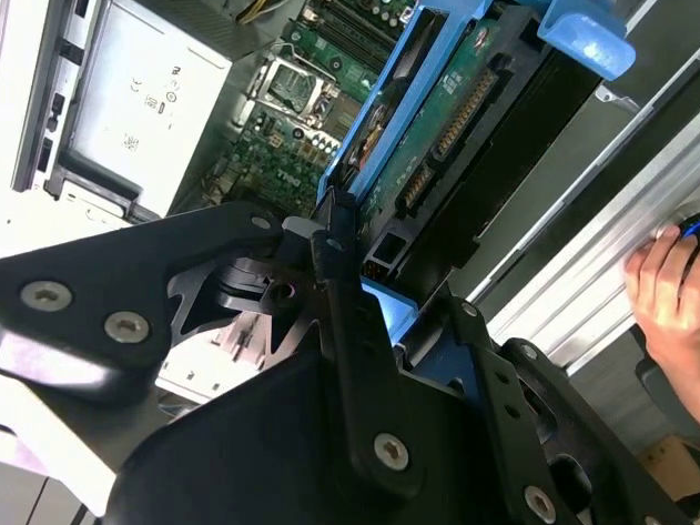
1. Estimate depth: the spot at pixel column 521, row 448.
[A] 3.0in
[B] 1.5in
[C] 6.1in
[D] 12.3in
[A] 3.0in
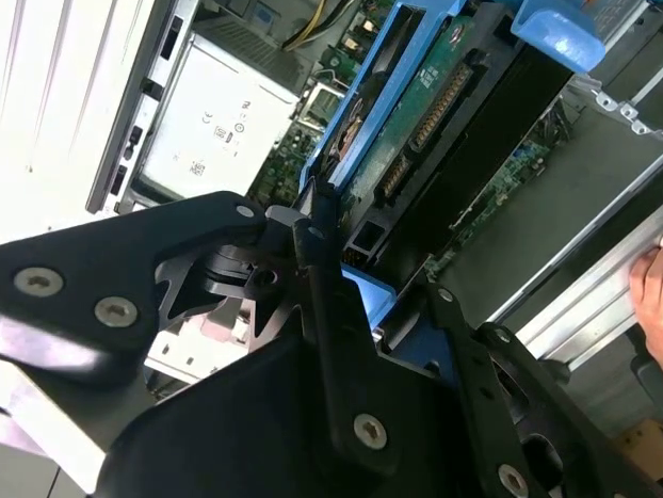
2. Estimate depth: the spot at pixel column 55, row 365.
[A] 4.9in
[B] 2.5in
[B] 2.5in
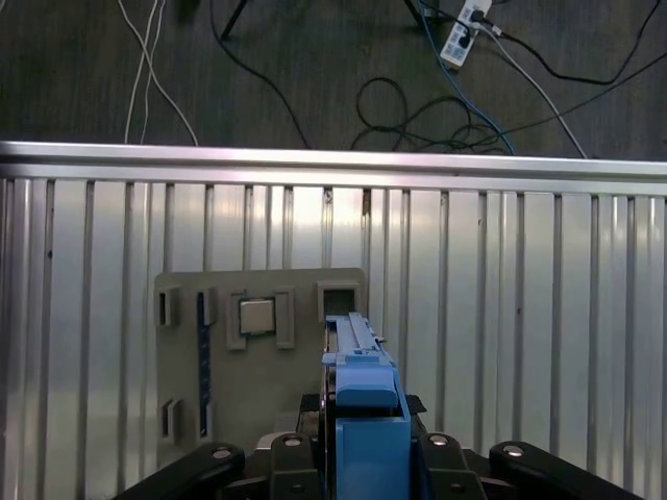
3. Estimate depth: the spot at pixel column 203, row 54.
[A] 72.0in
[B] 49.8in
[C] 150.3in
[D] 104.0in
[B] 49.8in
